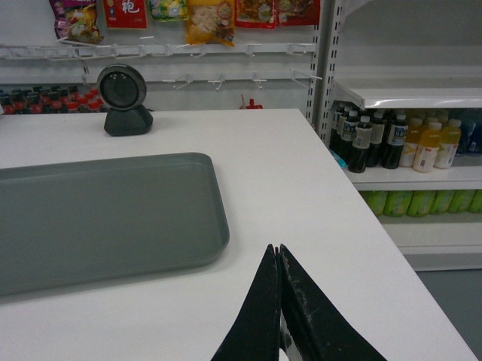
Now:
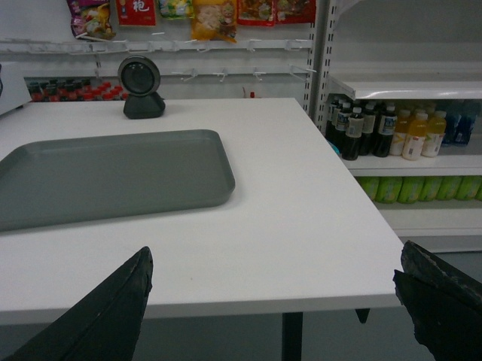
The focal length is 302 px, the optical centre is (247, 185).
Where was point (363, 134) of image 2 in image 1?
[371, 144]
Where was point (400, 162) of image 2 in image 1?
[410, 175]
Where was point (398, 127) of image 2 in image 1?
[408, 137]
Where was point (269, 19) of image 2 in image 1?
[270, 20]
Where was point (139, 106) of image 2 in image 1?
[122, 122]
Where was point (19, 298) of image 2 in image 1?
out of view
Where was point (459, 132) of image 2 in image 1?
[472, 141]
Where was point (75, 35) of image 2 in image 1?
[59, 39]
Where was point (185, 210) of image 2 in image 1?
[164, 273]
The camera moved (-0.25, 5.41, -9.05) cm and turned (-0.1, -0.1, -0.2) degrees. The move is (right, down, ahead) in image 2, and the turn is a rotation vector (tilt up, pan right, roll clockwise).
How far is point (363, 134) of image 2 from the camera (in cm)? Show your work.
In image 1: (371, 144)
Lens distortion: small
With the camera's turn undone = (371, 144) rotated by (0.1, 0.1, 0.2) degrees = (372, 144)
Shift in y = 144 - 134 = 10 px
Pixels from centre = 144 - 185 = -41 px
Depth = (focal length * move down - pixels from centre * move ahead) / shift = (302 * 5.41 - (-41) * (-9.05)) / 10 = (1633.82 - 371.05) / 10 = 1262.77 / 10 = 126.3 cm
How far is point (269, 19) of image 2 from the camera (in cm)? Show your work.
In image 1: (270, 20)
Lens distortion: small
With the camera's turn undone = (270, 20) rotated by (0.1, 0.1, 0.2) degrees = (271, 19)
Shift in x = 271 - 269 = 2 px, too small to triangulate
Estimated depth ~ 119.1 cm
